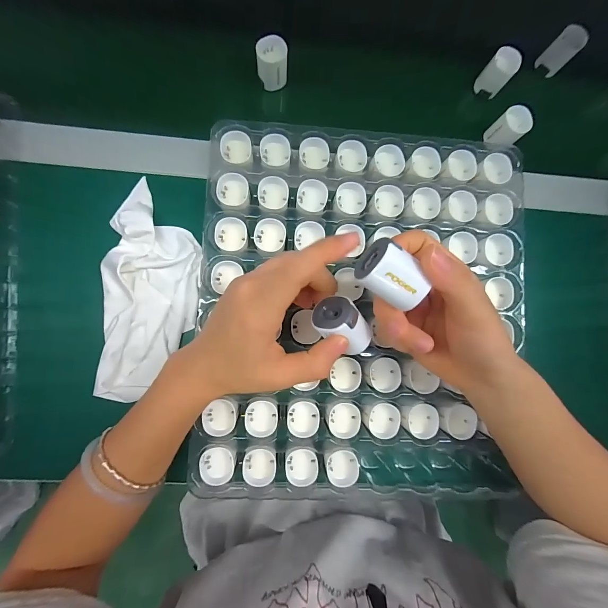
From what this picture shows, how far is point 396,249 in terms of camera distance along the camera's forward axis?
16.5cm

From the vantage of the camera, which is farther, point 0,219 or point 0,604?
point 0,219

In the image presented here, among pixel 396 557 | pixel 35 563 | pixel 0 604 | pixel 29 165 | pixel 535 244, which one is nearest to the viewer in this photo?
pixel 0 604

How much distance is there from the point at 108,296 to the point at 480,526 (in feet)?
1.813

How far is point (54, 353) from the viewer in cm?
31.6

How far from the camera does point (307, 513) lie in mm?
339

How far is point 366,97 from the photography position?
1.532ft

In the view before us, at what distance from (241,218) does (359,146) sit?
13.0 cm

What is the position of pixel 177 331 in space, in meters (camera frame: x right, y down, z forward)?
(-0.121, 0.027, 0.286)

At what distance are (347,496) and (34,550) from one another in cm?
29.2

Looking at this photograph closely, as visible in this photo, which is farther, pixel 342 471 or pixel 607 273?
pixel 607 273

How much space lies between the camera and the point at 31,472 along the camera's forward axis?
0.972ft

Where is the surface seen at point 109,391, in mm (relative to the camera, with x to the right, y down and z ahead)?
(-178, 80, 272)

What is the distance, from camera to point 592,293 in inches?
13.34

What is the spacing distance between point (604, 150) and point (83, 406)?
2.337ft

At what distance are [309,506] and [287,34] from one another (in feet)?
2.128

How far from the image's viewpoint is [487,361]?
0.188 meters

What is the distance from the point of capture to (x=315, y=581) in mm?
231

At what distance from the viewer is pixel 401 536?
1.006 ft

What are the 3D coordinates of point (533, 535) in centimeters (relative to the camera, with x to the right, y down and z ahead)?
(18.9, 19.1, 24.5)

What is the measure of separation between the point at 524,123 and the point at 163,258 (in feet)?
1.301

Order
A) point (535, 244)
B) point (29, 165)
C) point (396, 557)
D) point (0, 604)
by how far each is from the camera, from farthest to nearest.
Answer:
point (535, 244), point (29, 165), point (396, 557), point (0, 604)
